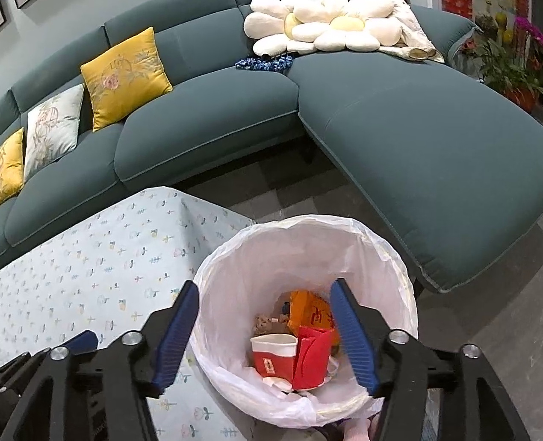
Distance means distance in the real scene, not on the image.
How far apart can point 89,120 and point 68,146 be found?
21.6 cm

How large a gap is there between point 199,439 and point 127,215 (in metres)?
0.419

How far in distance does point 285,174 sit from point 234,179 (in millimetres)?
227

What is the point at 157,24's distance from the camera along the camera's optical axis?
0.998m

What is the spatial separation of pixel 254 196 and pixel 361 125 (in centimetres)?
57.6

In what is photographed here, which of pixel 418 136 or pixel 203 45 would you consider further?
pixel 203 45

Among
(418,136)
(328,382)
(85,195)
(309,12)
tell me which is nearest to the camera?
(328,382)

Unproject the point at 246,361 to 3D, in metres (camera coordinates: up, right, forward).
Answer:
(-0.210, -0.037, 0.354)

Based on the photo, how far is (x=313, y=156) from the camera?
3.837ft

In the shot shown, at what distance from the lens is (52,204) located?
765mm

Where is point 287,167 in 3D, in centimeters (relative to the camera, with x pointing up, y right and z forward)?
(23.5, 6.9, 115.6)

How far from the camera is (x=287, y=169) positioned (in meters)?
1.147

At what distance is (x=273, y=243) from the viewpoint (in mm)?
363

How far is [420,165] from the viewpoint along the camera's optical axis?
1.585 feet

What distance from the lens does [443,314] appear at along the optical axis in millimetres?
626

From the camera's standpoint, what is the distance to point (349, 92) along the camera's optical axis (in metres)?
0.696

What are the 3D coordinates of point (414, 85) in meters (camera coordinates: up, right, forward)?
(0.417, 0.447, 0.657)

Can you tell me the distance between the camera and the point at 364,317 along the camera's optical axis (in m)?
0.095

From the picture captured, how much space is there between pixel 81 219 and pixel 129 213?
0.570 m

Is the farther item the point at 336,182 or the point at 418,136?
the point at 336,182

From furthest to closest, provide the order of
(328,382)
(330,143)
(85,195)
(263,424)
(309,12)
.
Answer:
(309,12)
(85,195)
(330,143)
(328,382)
(263,424)

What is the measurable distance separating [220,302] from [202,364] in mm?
102

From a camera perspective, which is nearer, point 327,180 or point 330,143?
point 330,143
